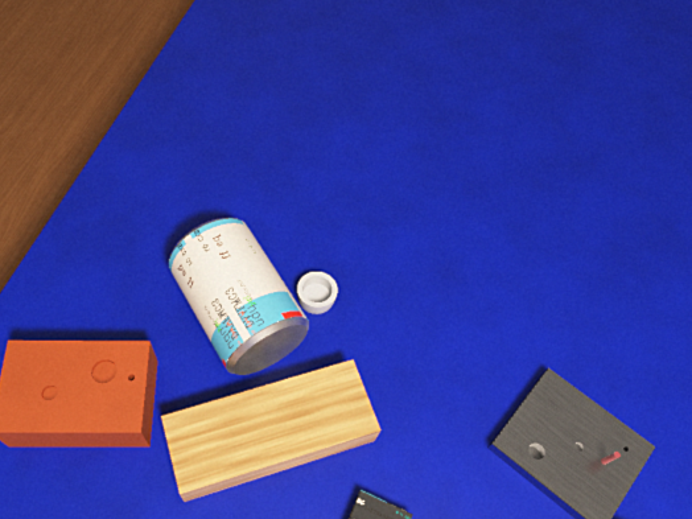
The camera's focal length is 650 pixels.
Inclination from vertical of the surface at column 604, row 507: 90 degrees
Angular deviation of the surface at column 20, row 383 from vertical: 90 degrees
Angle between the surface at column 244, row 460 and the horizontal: 0 degrees
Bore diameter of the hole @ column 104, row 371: 2 cm
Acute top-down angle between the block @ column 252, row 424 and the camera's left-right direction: 20 degrees
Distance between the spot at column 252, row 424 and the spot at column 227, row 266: 12 cm
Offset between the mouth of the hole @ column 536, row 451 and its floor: 1 cm
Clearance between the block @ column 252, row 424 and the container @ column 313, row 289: 6 cm
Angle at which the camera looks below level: 59 degrees
